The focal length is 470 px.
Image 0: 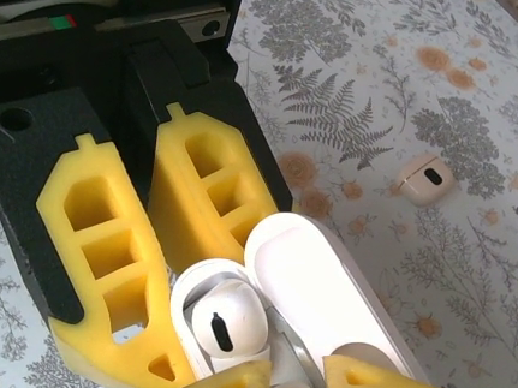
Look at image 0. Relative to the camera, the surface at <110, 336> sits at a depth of 9.6 centimetres.
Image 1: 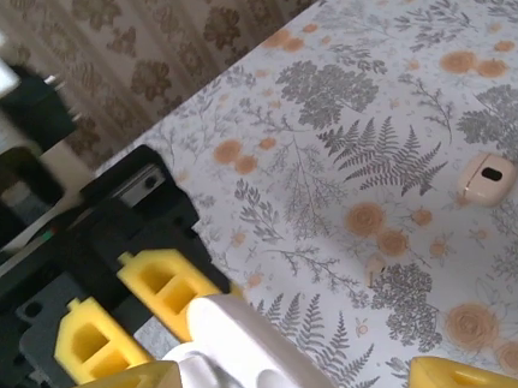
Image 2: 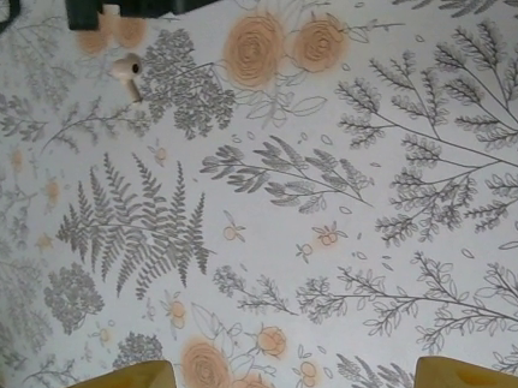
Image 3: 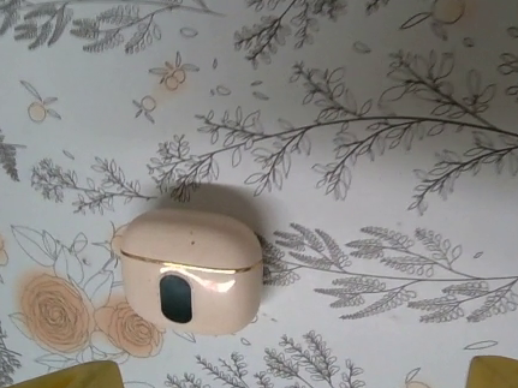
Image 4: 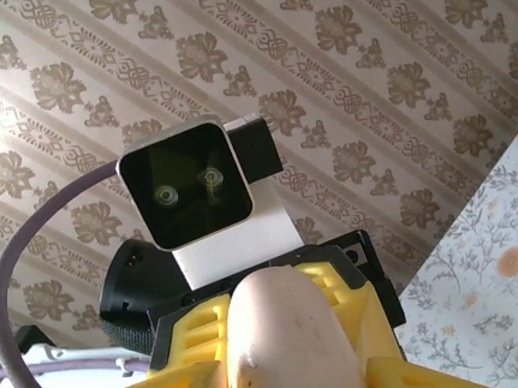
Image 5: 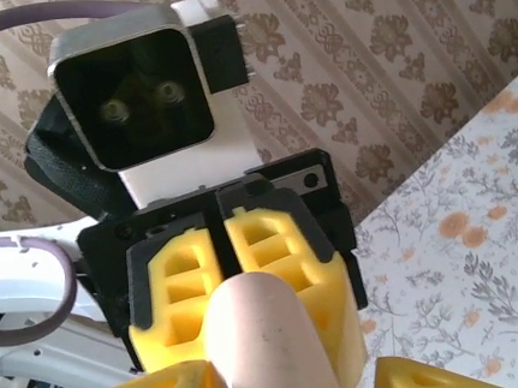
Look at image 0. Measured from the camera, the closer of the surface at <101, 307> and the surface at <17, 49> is the surface at <101, 307>.
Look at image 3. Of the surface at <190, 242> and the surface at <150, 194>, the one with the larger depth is the surface at <150, 194>.
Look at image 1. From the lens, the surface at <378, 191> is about 49.2 centimetres away.
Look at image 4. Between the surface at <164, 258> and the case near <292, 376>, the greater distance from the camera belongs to the surface at <164, 258>.
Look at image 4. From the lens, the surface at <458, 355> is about 52.5 centimetres away.
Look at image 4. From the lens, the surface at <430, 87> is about 69.7 centimetres away.
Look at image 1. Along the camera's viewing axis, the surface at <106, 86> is 71.5 centimetres out.
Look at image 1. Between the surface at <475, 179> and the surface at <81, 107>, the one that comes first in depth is the surface at <475, 179>.
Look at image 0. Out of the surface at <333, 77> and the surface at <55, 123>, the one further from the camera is the surface at <333, 77>.
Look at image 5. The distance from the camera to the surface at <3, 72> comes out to 63.2 centimetres.
